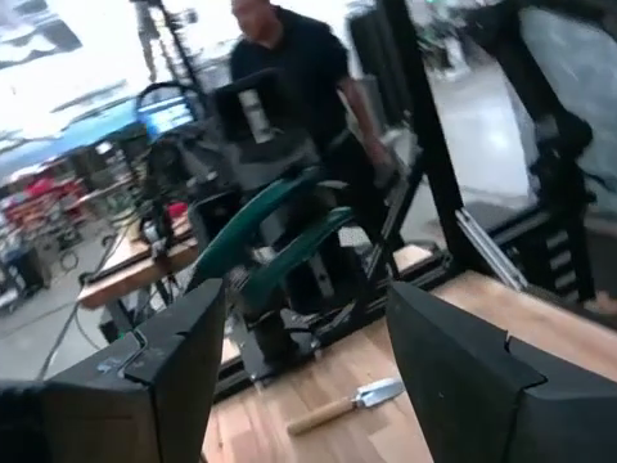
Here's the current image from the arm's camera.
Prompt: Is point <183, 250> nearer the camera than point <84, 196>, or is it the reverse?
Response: point <183, 250>

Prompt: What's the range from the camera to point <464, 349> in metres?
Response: 0.07

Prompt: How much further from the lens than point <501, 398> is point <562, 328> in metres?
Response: 0.50

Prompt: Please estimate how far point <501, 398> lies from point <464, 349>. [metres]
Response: 0.01

